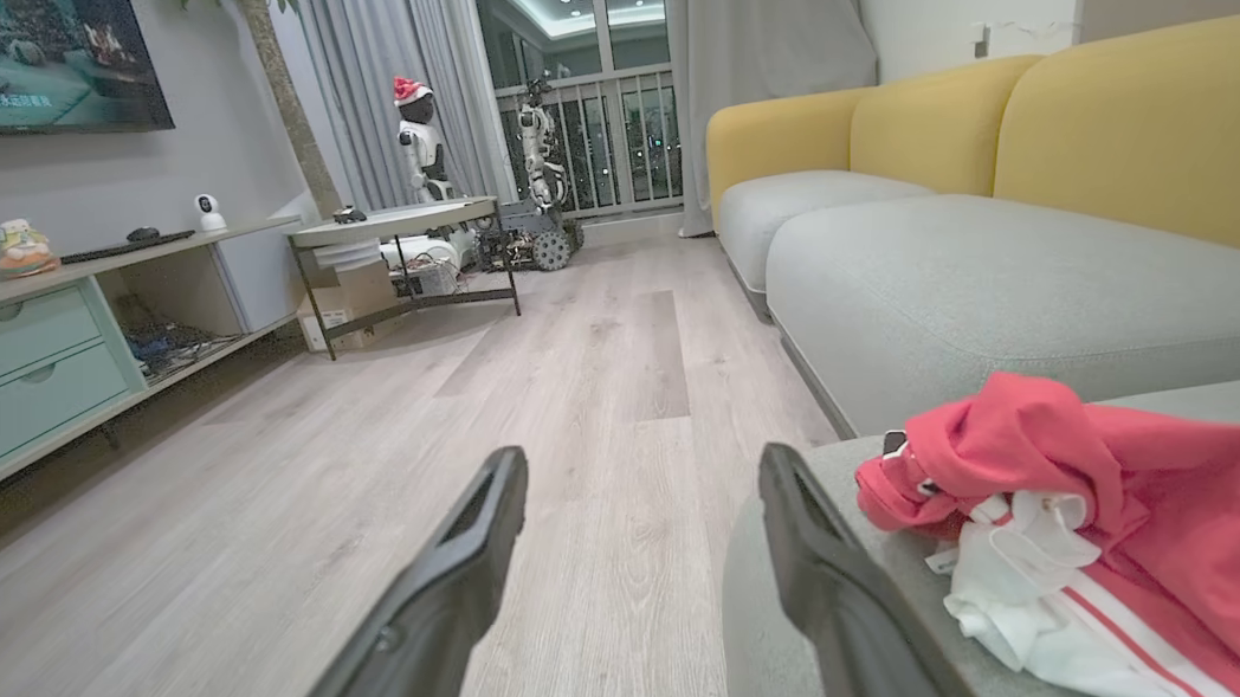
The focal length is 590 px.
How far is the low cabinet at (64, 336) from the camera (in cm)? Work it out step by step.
Real size ~ 37.6 cm
Edge pixels: (31, 277), (109, 417)
Apparent size = sqrt((109 - 31)**2 + (417 - 277)**2) = 160 px
Distance from the camera = focal length * real size / apparent size = 590 * 37.6 / 160 = 138.7 cm
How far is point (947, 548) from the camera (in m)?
0.326
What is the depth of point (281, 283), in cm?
216.0
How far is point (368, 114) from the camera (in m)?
3.230
